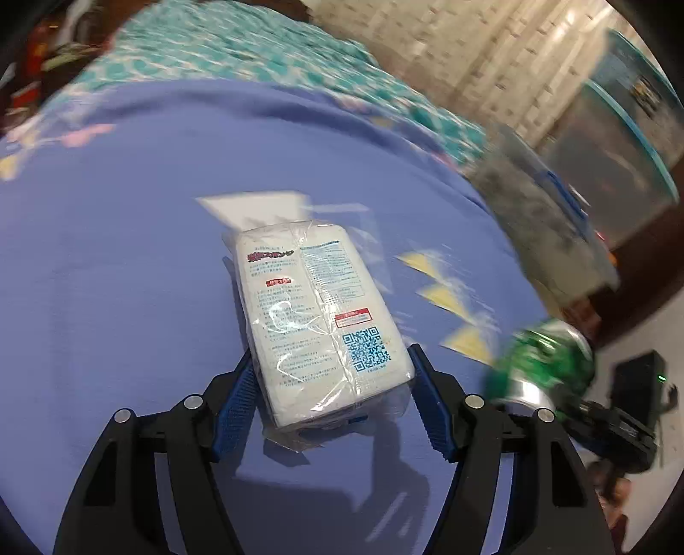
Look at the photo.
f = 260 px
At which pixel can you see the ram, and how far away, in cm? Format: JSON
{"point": null, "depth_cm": null}
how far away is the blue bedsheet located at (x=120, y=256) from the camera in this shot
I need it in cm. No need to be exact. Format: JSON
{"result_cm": 12}
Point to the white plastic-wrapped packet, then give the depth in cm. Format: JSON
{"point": [319, 316], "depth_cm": 11}
